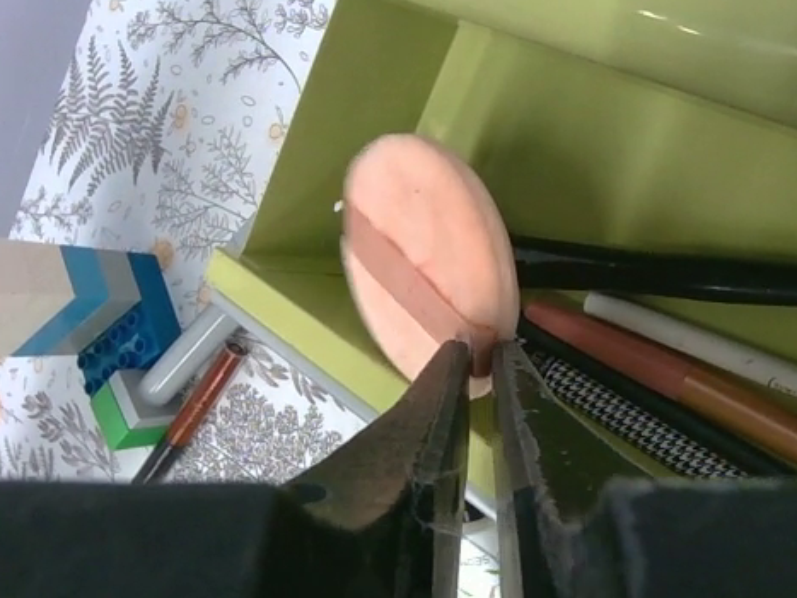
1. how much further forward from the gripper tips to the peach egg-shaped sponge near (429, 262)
approximately 0.015m
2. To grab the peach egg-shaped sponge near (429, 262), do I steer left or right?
left
